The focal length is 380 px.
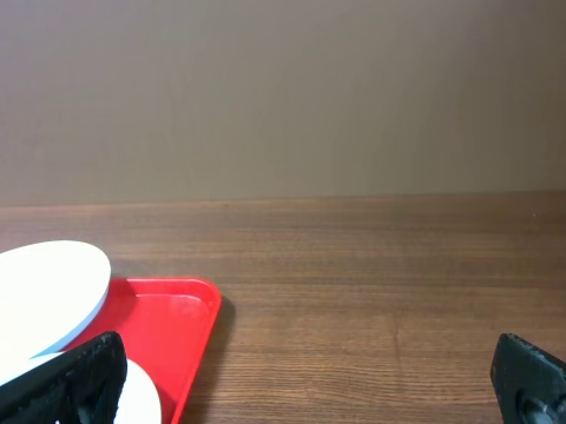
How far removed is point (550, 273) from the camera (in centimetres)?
39.8

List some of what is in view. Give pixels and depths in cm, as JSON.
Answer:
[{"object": "plate", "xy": [12, 311], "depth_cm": 40.9}]

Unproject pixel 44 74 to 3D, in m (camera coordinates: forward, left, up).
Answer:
(0.580, 0.348, 0.201)

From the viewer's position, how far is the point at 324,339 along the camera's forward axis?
1.126 ft

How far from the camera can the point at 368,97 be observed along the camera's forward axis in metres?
0.552

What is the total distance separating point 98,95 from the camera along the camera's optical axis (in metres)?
0.587

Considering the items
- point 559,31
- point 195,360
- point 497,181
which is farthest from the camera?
point 497,181

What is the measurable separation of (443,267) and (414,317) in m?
0.095

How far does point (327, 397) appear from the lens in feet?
0.949

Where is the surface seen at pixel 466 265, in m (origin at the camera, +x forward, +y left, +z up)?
(0.424, -0.210, -0.062)

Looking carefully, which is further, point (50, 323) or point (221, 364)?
point (50, 323)

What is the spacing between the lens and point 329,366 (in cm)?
31.6

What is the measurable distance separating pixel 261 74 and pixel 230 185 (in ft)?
0.603

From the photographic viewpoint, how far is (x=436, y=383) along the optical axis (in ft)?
0.952

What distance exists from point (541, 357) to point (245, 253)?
0.424 meters

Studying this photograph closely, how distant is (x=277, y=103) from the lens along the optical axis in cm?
56.8

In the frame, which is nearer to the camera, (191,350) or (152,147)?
(191,350)

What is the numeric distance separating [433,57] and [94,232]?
54.2 cm
